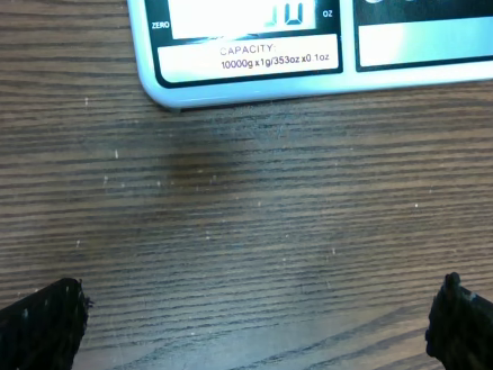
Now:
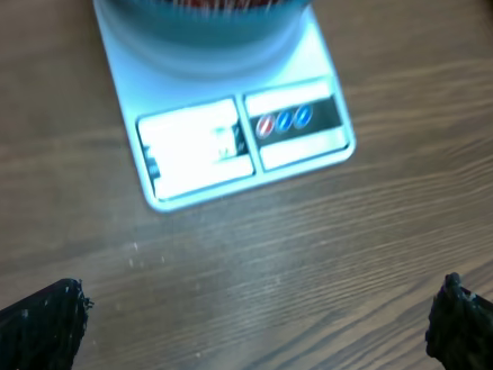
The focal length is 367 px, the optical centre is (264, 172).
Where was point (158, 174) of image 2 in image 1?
[167, 36]
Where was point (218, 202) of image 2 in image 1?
[265, 108]
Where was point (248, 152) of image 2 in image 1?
[337, 29]
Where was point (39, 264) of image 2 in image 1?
out of view
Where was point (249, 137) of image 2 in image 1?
[346, 2]
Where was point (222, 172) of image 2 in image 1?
[283, 56]
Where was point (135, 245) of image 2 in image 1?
[116, 154]
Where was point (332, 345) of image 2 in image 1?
[389, 352]
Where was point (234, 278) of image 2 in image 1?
[267, 234]
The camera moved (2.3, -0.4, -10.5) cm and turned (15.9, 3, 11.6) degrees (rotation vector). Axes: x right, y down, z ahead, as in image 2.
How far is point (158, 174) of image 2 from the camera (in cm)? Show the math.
Same point in image 1: (167, 36)
Lens distortion: small
Without the rotation = (167, 36) rotated by (-15.9, -3, -11.6) degrees = (137, 165)
Disparity in x = 137 - 158 = -21 px
Pixels from centre = 137 - 264 = -127 px
Depth = (focal length · move right - pixels from centre · move ahead) / disparity = (367 · 2.3 - (-127) · (-10.5)) / (-21) = (844.1 - 1333.5) / (-21) = -489.4 / (-21) = 23.3 cm
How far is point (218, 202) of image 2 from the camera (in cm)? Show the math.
Same point in image 1: (265, 108)
Lens distortion: small
Without the rotation = (265, 108) rotated by (-15.9, -3, -11.6) degrees = (243, 213)
Disparity in x = 243 - 218 = 25 px
Pixels from centre = 243 - 264 = -21 px
Depth = (focal length · move right - pixels from centre · move ahead) / disparity = (367 · 2.3 - (-21) · (-10.5)) / 25 = (844.1 - 220.5) / 25 = 623.6 / 25 = 24.9 cm
